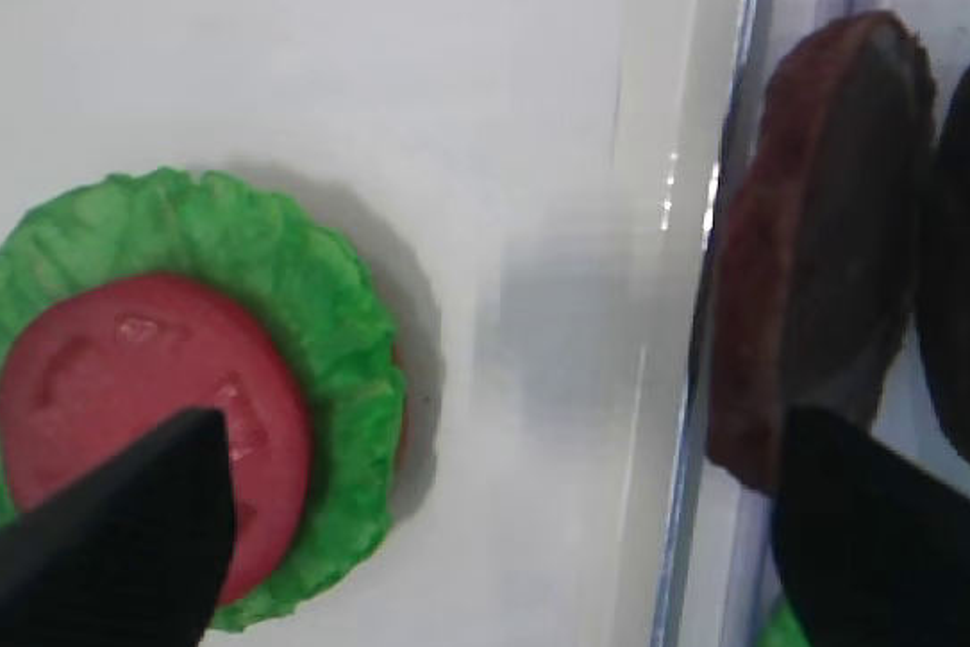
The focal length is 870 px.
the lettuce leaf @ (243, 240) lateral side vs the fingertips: Left.
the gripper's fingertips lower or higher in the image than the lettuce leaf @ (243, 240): Lower.
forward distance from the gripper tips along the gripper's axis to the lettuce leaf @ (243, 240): 9cm.
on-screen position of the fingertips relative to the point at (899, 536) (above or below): Above.
